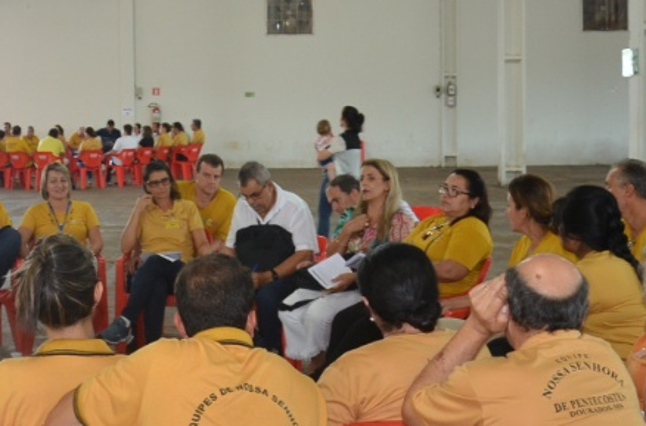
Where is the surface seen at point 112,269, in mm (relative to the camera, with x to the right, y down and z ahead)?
(-1985, 530, 9189)

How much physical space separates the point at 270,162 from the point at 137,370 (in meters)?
18.4

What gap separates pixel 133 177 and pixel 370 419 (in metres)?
15.1

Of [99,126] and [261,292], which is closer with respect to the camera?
[261,292]

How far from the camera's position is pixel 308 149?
20.3 metres

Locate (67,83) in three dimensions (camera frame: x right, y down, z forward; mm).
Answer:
(-5329, -2700, 19999)

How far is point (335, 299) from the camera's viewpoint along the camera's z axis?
15.6 ft

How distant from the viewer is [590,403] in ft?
6.79

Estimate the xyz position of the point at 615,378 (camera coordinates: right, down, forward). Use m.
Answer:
(0.60, 0.34, 2.15)

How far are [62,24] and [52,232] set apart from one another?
15010 mm

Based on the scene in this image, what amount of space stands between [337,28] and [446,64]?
2.33 m

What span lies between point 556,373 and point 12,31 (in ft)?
64.3

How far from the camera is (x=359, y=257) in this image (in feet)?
16.5

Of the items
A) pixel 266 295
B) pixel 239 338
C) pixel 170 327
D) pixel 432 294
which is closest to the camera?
pixel 239 338

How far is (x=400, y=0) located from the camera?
66.1 feet

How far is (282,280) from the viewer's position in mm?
5352

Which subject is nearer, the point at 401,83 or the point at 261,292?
the point at 261,292

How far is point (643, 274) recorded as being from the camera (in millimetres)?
3470

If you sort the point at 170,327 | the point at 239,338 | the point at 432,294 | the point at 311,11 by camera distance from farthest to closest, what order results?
the point at 311,11 → the point at 170,327 → the point at 432,294 → the point at 239,338

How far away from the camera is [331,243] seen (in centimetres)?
566

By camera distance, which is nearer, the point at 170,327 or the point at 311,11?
the point at 170,327

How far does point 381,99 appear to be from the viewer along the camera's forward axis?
20.3 metres

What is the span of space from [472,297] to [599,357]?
30 centimetres
